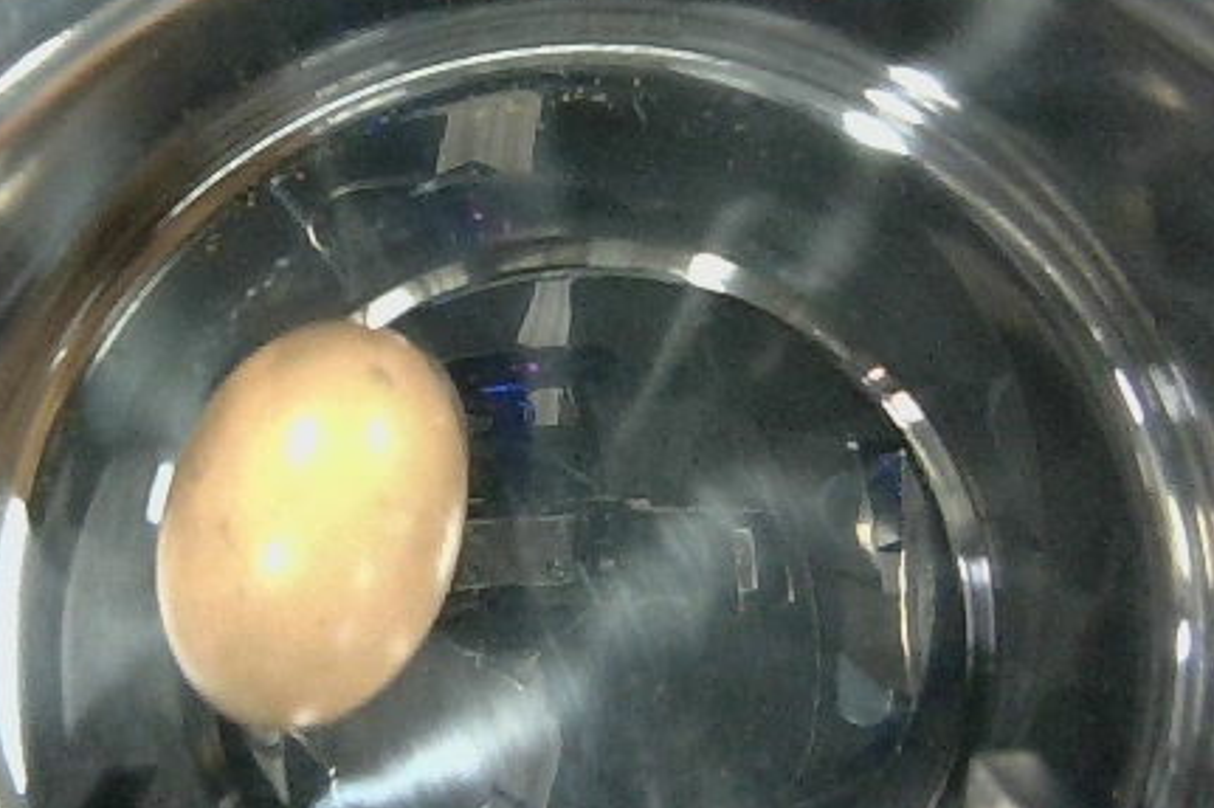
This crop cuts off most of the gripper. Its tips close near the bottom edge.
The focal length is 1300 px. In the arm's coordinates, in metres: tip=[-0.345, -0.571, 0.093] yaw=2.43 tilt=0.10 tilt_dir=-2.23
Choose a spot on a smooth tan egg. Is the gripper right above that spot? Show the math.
Smooth tan egg: at (311, 536)
Where the gripper would land: (536, 673)
Offset right in the picture ≈ -0.033 m
Offset up in the picture ≈ 0.029 m
Picture right, in the arm's axes = (cos(yaw), sin(yaw)) = (cos(2.43), sin(2.43)) = (-0.757, 0.653)
Picture up, in the arm's axes = (-sin(yaw), cos(yaw)) = (-0.653, -0.757)
Move = offset right × picture right + offset up × picture up = -0.033 × (-0.757, 0.653) + 0.029 × (-0.653, -0.757) = (0.006, -0.044) m
Goal = tip + move = (-0.345, -0.571) + (0.006, -0.044) = (-0.339, -0.615) m
Length of the move = √(0.006² + (-0.044)²) = 0.044 m
Lined up (within 0.02 m)? 0.044 ≥ 0.02, so no
